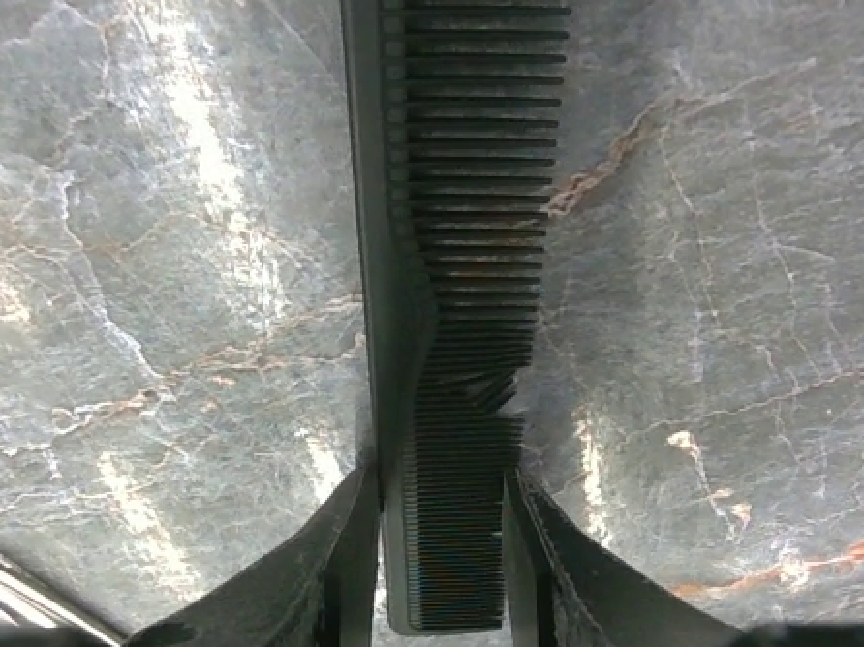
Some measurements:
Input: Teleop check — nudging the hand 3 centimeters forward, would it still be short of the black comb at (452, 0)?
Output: Nope.
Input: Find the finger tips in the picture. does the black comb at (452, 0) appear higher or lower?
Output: Higher.
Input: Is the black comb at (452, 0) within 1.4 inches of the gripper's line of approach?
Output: Nope.
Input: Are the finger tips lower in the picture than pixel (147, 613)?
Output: Nope.
